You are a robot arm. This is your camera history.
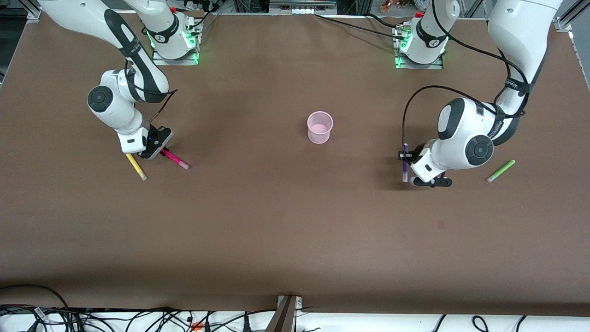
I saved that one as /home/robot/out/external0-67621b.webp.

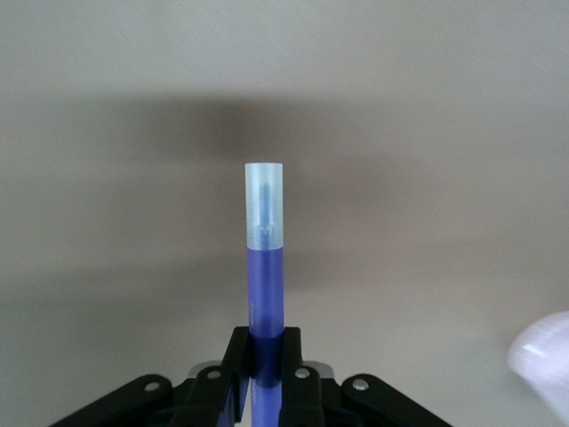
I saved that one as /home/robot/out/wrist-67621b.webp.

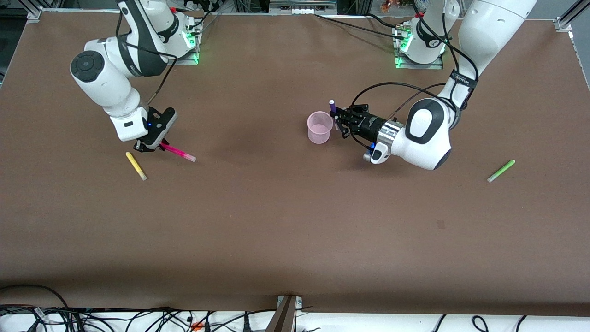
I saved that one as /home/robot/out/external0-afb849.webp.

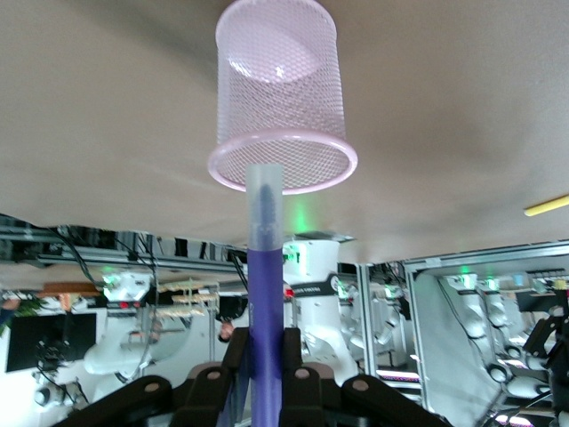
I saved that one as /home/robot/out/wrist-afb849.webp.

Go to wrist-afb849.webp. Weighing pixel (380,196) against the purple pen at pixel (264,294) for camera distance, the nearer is the purple pen at pixel (264,294).
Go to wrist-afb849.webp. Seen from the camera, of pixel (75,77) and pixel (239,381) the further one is pixel (75,77).
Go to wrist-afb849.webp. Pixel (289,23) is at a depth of 20 centimetres.
